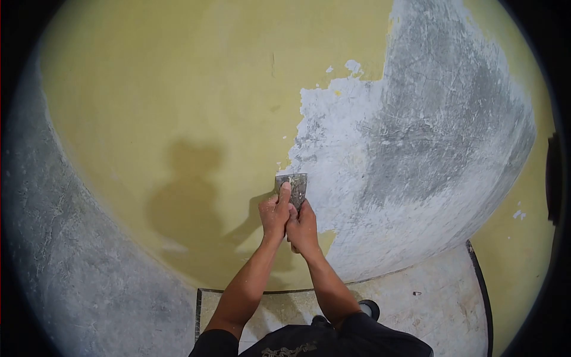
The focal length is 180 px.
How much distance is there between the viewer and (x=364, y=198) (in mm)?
482

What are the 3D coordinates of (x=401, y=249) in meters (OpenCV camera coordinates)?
(0.698, 0.411, 0.842)

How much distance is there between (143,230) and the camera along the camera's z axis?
603mm

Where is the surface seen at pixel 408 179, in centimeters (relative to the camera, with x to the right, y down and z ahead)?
(36.6, 0.2, 43.8)

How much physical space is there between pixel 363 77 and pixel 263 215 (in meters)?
0.34

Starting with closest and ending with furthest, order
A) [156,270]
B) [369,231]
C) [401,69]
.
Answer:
[401,69] → [369,231] → [156,270]

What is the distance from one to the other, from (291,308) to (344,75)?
151.9 cm

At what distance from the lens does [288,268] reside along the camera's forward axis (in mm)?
1077

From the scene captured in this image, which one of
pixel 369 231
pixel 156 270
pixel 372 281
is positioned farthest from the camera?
pixel 372 281

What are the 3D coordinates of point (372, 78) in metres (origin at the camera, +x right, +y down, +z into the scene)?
(0.159, -0.176, 0.255)

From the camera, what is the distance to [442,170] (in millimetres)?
417

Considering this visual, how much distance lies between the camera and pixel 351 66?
24.4 cm

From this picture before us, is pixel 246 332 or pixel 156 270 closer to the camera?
pixel 156 270

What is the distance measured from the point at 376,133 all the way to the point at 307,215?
225mm

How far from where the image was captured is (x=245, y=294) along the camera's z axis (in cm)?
32.7

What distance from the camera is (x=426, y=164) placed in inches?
15.69

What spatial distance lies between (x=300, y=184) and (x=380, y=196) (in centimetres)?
26.3

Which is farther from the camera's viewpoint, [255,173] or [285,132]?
[255,173]

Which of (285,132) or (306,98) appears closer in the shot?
(306,98)

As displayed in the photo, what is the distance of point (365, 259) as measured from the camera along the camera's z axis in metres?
0.84

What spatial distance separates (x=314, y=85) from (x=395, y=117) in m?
0.19

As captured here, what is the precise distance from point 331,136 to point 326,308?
399mm

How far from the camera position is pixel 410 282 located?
1173 millimetres
